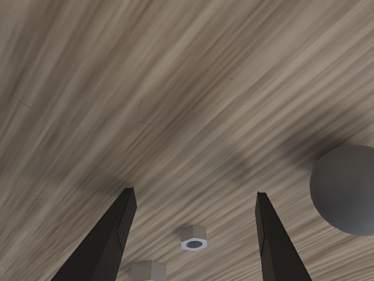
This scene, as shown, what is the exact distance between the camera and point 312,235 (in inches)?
7.93

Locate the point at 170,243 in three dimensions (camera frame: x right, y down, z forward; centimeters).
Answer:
(-1.1, 7.0, 19.8)

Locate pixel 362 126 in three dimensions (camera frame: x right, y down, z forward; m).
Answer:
(0.080, -0.006, 0.125)

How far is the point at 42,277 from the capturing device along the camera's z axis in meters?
0.225

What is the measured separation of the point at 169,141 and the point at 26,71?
0.059m

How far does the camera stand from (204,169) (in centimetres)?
14.2

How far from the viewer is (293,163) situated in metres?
0.142

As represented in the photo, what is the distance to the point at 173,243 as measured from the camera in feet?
0.649

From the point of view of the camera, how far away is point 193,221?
17.7cm

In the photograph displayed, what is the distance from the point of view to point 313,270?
250 mm

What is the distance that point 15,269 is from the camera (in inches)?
8.31

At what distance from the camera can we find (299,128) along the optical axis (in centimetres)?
12.4

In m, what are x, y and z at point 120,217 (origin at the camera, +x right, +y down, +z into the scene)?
(-0.029, 0.034, 0.131)
